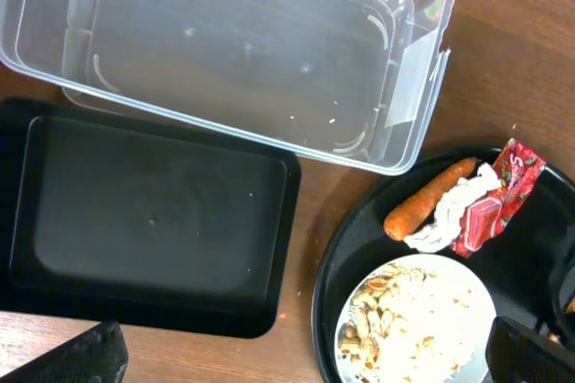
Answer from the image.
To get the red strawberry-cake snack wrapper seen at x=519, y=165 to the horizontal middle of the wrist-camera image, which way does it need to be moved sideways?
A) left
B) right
A)
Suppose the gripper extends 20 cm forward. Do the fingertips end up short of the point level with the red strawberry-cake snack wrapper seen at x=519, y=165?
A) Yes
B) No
A)
